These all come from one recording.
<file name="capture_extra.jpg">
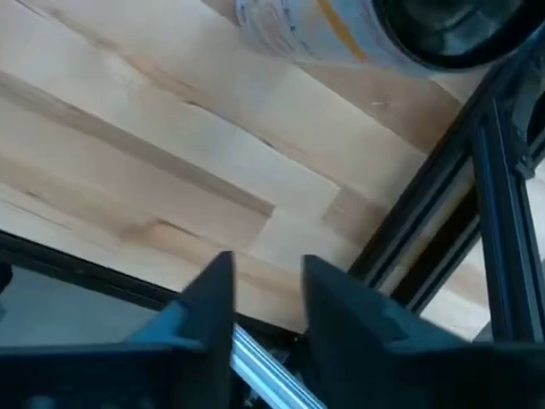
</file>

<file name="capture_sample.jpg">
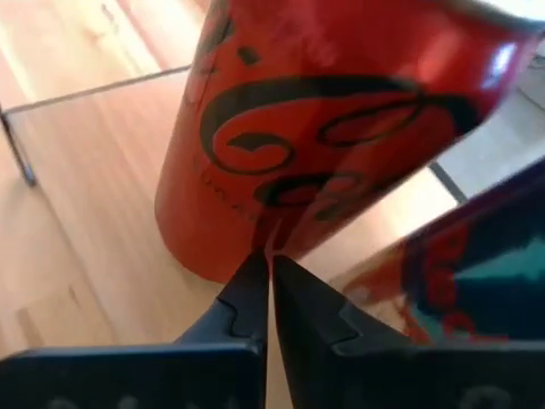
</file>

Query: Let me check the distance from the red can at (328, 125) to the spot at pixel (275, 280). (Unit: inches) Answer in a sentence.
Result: The 3D distance between the red can at (328, 125) and the spot at pixel (275, 280) comes to 1.5 inches.
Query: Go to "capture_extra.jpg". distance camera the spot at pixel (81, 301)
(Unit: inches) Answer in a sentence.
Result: The distance from the camera to the spot at pixel (81, 301) is 10.1 inches.
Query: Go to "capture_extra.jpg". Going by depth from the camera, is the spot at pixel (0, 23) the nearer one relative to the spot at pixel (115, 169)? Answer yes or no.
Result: yes
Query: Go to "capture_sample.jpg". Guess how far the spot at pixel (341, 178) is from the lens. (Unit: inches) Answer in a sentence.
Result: The camera is separated from the spot at pixel (341, 178) by 3.5 inches.
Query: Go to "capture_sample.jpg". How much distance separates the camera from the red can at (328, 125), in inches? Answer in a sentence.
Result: The distance between the lens and the red can at (328, 125) is 2.9 inches.
